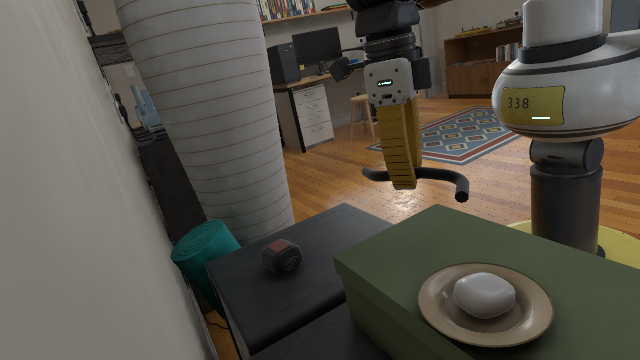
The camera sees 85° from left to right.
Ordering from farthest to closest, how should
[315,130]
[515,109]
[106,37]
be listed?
[315,130]
[106,37]
[515,109]

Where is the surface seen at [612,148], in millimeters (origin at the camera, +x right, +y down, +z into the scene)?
(1907, -205, 2300)

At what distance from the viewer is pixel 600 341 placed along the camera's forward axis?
294 mm

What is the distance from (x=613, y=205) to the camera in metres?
1.691

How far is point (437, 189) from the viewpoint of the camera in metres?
2.273

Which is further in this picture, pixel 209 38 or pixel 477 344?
pixel 209 38

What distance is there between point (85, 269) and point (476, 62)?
5105 mm

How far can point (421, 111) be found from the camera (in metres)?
4.615

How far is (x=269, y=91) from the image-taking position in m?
0.968

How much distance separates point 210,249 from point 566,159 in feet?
2.993

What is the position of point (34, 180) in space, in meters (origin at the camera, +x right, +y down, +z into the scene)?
(-0.060, 0.000, 0.074)

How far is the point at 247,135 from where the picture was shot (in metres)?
0.916

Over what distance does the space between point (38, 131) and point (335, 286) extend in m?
0.560

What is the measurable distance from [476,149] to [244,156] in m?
2.382

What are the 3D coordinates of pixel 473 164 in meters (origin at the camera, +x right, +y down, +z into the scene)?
(1.106, -0.112, 2.541)

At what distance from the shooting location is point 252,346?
52.8 centimetres

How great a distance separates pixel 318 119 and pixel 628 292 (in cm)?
368.9

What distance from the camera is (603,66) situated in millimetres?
738

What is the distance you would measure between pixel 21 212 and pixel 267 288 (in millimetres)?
616

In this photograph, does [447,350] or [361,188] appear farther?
[361,188]

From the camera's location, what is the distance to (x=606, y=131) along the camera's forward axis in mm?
792

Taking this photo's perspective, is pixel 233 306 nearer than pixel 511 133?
Yes

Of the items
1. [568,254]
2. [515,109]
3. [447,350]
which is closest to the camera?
[447,350]
